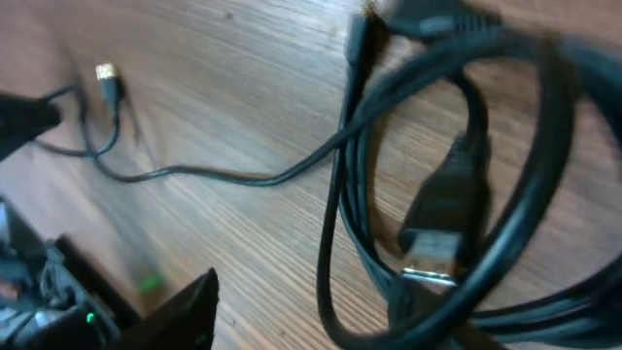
Question: Gripper aimed at the black USB plug located at (441, 231), within 1 inch?
(a) No
(b) Yes
Answer: a

Question: How far away along the pointing direction is the black USB plug located at (441, 231) from the gripper fingertips? I need it in inches. Roughly is fine.
Answer: 1 inch

